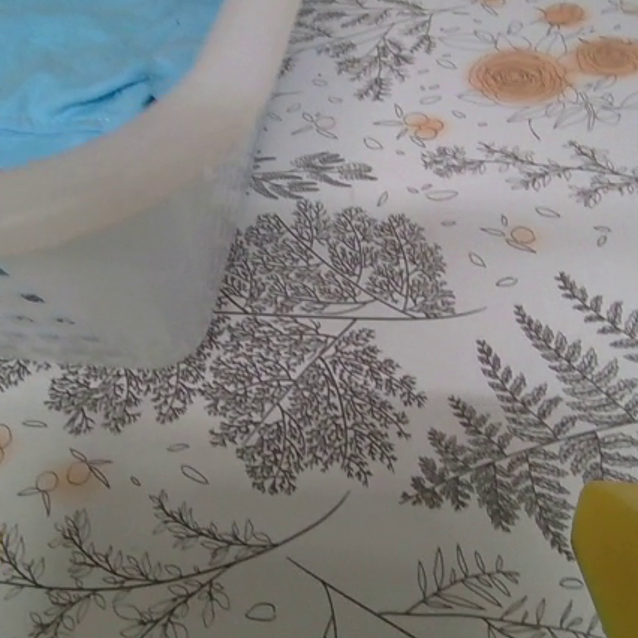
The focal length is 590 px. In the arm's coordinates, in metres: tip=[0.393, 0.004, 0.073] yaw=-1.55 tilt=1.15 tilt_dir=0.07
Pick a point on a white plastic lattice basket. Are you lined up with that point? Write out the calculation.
White plastic lattice basket: at (84, 253)
Going straight down, the gripper lands at: (307, 597)
Offset right in the picture ~ -0.033 m
Offset up in the picture ~ 0.039 m
Picture right, in the arm's axes = (cos(yaw), sin(yaw)) = (cos(-1.55), sin(-1.55)) = (0.021, -1.000)
Picture up, in the arm's axes = (-sin(yaw), cos(yaw)) = (1.000, 0.021)
Move = offset right * picture right + offset up * picture up = -0.033 * (0.021, -1.000) + 0.039 * (1.000, 0.021) = (0.038, 0.034) m
Goal = tip + move = (0.393, 0.004) + (0.038, 0.034) = (0.431, 0.038) m
Length of the move = sqrt(0.038**2 + 0.034**2) = 0.051 m
Lined up (within 0.02 m)? 0.051 >= 0.02, so no
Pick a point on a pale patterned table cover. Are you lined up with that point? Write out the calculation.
Pale patterned table cover: at (481, 316)
Going straight down, the gripper lands at: (307, 597)
Offset right in the picture ~ 0.057 m
Offset up in the picture ~ 0.076 m
Picture right, in the arm's axes = (cos(yaw), sin(yaw)) = (cos(-1.55), sin(-1.55)) = (0.021, -1.000)
Picture up, in the arm's axes = (-sin(yaw), cos(yaw)) = (1.000, 0.021)
Move = offset right * picture right + offset up * picture up = 0.057 * (0.021, -1.000) + 0.076 * (1.000, 0.021) = (0.077, -0.055) m
Goal = tip + move = (0.393, 0.004) + (0.077, -0.055) = (0.470, -0.051) m
Length of the move = sqrt(0.077**2 + (-0.055)**2) = 0.095 m
Lined up (within 0.02 m)? 0.095 >= 0.02, so no
